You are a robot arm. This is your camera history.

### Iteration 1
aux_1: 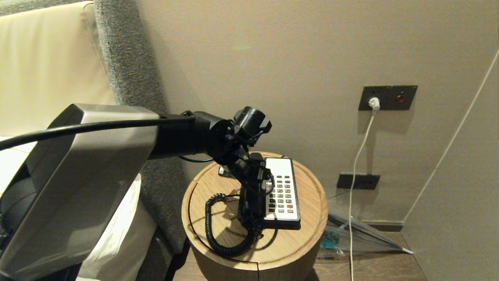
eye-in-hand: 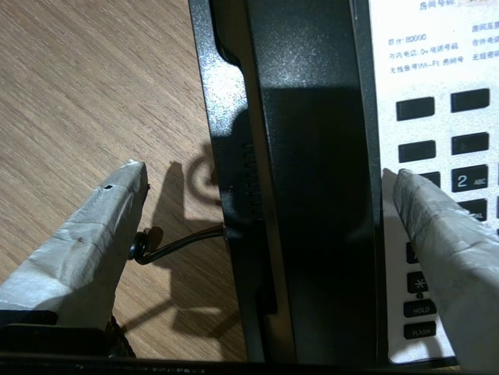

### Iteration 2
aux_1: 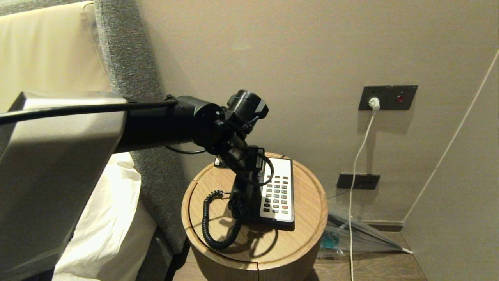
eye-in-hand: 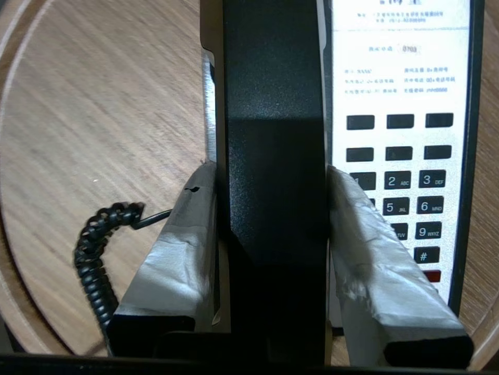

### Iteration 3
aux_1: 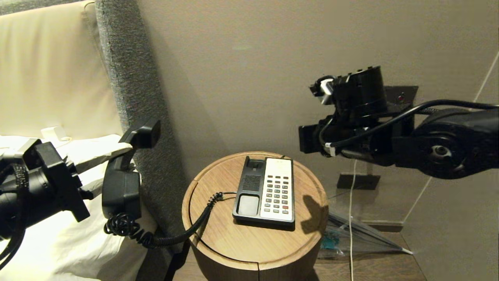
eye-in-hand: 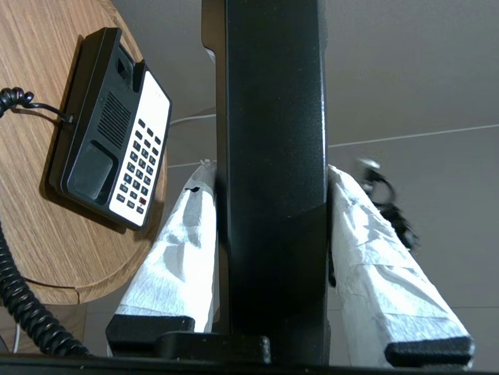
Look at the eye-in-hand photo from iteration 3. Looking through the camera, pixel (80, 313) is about forty-six inches away.
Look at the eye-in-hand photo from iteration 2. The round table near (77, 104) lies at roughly nine inches from the camera.
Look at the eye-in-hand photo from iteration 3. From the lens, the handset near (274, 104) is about five inches away.
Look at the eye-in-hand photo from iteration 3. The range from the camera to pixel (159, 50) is twenty-eight inches.
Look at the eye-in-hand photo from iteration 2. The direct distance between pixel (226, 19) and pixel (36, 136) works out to seven inches.
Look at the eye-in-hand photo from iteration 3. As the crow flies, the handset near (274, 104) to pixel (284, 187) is one inch.
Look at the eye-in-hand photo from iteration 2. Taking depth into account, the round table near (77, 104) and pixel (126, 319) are eight inches apart.
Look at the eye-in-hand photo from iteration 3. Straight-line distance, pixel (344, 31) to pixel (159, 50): fifteen inches.
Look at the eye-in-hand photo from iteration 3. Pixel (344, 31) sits twenty-seven inches from the camera.
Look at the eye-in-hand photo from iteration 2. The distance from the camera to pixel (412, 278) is three inches.
